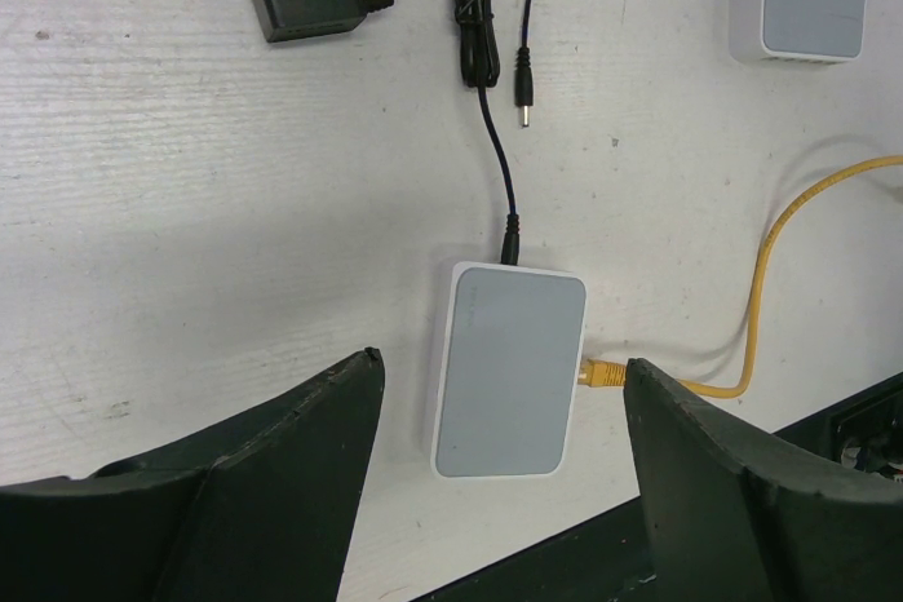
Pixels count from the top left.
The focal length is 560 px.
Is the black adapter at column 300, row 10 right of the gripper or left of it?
Left.
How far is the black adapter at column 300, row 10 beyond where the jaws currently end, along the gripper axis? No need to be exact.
Approx. 0.12 m.
